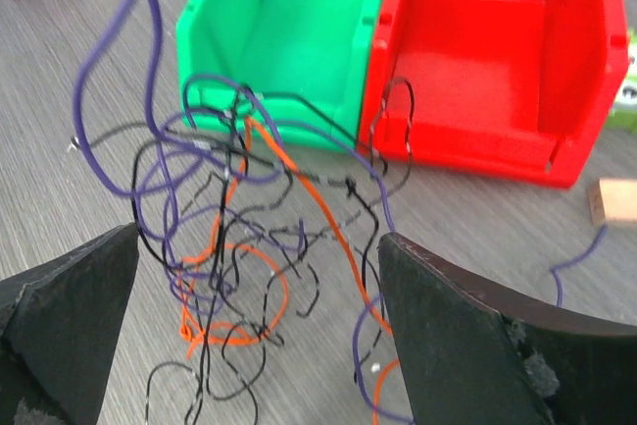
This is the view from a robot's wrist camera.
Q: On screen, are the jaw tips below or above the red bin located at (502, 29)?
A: below
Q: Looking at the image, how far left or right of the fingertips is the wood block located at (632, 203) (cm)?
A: 20.9 cm right
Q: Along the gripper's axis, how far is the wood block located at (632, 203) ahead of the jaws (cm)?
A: 6.2 cm
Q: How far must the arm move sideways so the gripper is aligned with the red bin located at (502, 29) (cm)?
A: 18.0 cm right
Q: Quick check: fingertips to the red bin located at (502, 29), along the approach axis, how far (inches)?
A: 8.3 in
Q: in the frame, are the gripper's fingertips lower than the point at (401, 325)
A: no
